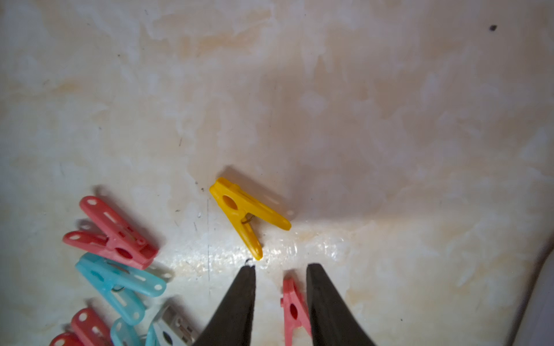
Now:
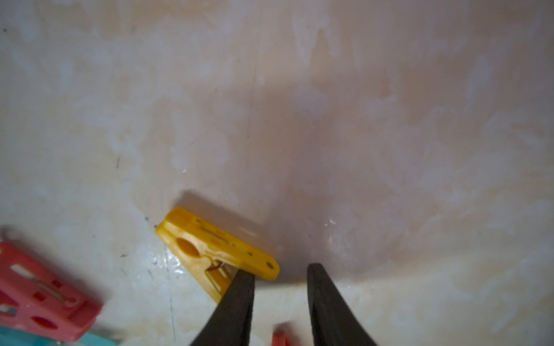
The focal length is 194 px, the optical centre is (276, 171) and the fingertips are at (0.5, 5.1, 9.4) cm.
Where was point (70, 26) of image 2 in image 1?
[159, 53]
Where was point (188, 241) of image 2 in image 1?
[230, 198]
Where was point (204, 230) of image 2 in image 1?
[240, 193]
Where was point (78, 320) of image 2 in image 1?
[145, 254]
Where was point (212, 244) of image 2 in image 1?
[246, 202]
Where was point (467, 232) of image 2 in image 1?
[430, 200]
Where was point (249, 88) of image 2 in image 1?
[271, 93]
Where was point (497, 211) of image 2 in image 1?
[452, 185]
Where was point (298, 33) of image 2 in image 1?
[305, 57]
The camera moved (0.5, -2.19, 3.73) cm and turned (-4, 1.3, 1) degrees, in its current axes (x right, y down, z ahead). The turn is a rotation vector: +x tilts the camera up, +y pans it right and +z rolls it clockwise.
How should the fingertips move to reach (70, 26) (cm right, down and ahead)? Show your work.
Same point in image 1: (159, 53)
Lens distortion: small
Without the rotation = (159, 53) rotated by (4, -1.3, -1) degrees = (145, 34)
Parallax in x = 145 - 70 = 75 px
Pixels from centre = 145 - 276 = -131 px
Depth = (focal length × move right - pixels from centre × move ahead) / parallax = (194 × 0.5 - (-131) × 3.73) / 75 = (97 - (-488.63)) / 75 = 585.63 / 75 = 7.8 cm
Right of the camera ≈ -8.3 cm
Down from the camera ≈ -5.5 cm
From the fingertips = (right, down, depth) - fingertips = (-8.3, -5.5, 7.8) - (0.5, 5.1, 9.4) = (-8.8, -10.6, -1.6) cm
Between the fingers? no
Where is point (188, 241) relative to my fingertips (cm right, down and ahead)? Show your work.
Same point in image 1: (230, 198)
Lens distortion: small
Without the rotation = (230, 198) rotated by (4, -1.3, -1) degrees = (226, 185)
Parallax in y = 185 - 241 = -56 px
Pixels from centre = 185 - 171 = 14 px
Depth = (focal length × move down - pixels from centre × move ahead) / parallax = (194 × (-2.19) - 14 × 3.73) / (-56) = (-424.86 - 52.22) / (-56) = -477.08 / (-56) = 8.5 cm
Right of the camera ≈ -3.9 cm
Down from the camera ≈ 2.9 cm
From the fingertips = (right, down, depth) - fingertips = (-3.9, 2.9, 8.5) - (0.5, 5.1, 9.4) = (-4.4, -2.2, -0.9) cm
Between the fingers? no
